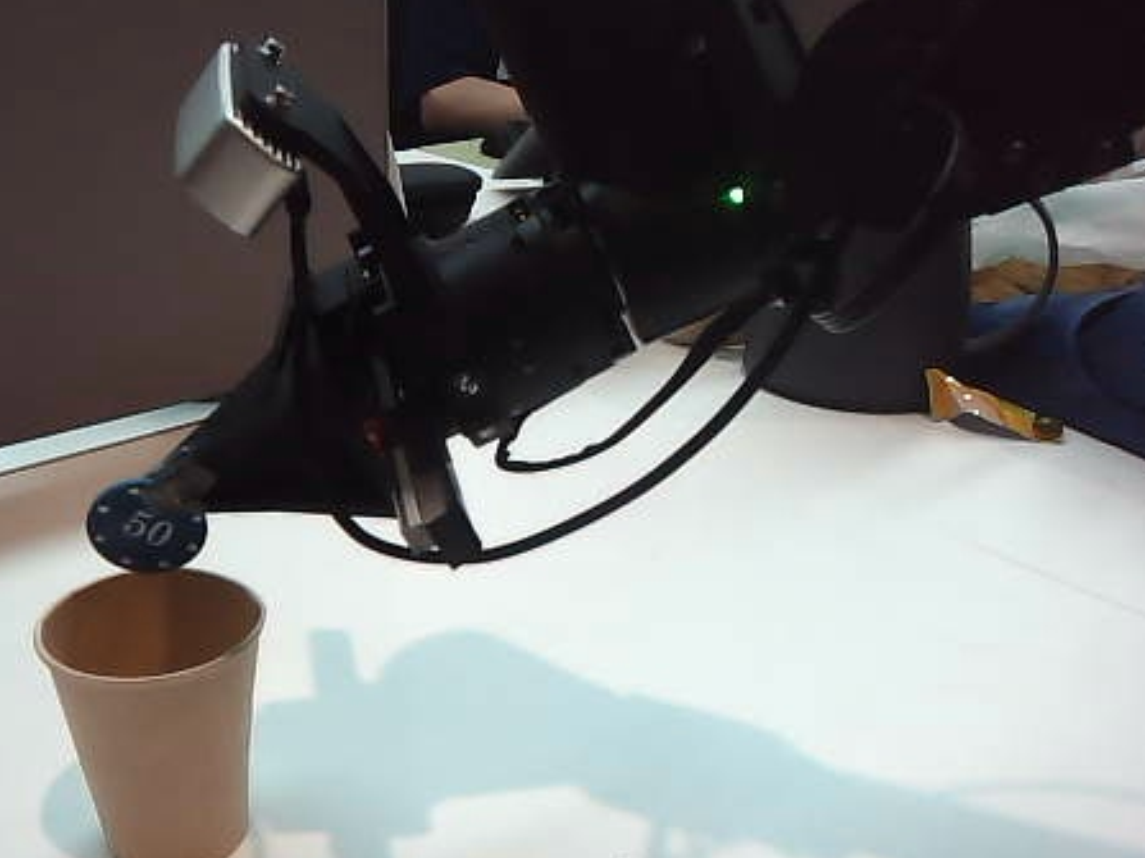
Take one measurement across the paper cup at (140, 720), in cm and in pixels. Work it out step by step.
True size ≈ 6.2 cm
Edge pixels: (63, 714), (250, 730)
Size in pixels = sqrt((250 - 63)^2 + (730 - 714)^2) = 188 px
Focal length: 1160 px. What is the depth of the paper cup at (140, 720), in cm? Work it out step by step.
Distance from the camera = focal length * true size / size in pixels = 1160 * 6.2 / 188 = 38.3 cm
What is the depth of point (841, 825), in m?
0.435
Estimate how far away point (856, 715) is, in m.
0.494
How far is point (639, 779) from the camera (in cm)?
46.0
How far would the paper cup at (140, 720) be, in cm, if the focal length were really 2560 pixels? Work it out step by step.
Distance from the camera = focal length * true size / size in pixels = 2560 * 6.2 / 188 = 84.4 cm
